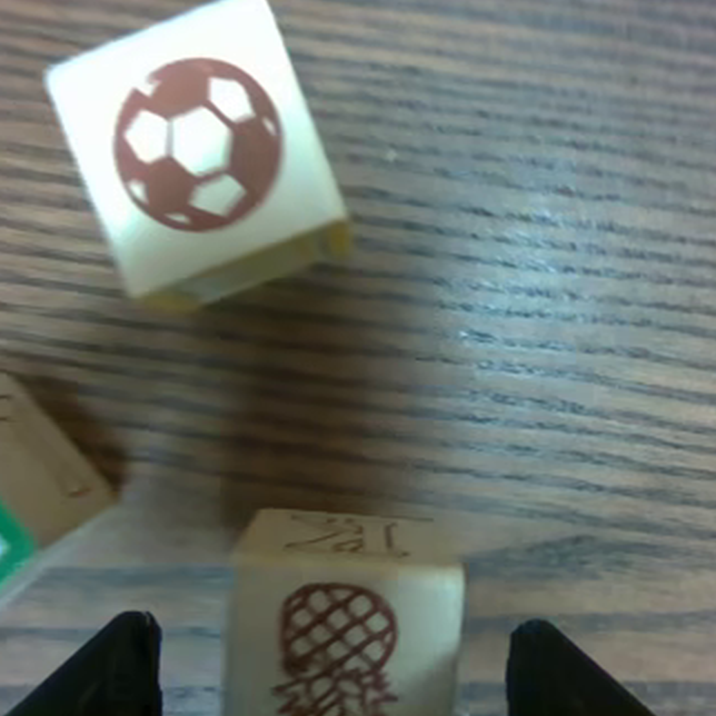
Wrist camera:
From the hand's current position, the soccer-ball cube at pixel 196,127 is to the left.
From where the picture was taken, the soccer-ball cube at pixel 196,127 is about 8.9cm away.
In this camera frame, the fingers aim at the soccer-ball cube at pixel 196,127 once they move up.
